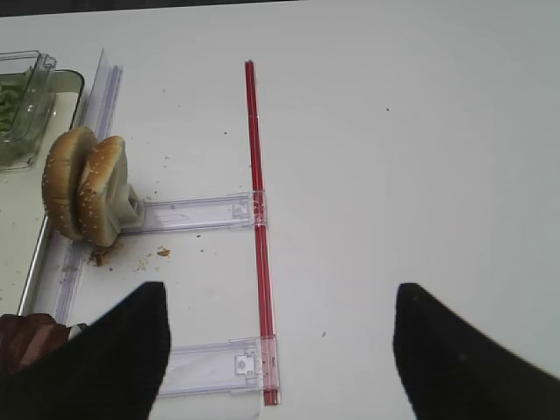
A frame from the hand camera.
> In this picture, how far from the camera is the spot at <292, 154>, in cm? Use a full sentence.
The spot at <292, 154> lies at roughly 39.7 cm from the camera.
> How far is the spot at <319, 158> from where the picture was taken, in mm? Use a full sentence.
The spot at <319, 158> sits 394 mm from the camera.
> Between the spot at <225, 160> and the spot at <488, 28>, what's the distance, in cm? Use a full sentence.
The real-world distance between the spot at <225, 160> and the spot at <488, 28> is approximately 35.8 cm.
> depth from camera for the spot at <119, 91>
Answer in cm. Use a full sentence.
The camera sees the spot at <119, 91> at a depth of 44.6 cm.
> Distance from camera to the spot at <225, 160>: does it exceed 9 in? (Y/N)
Y
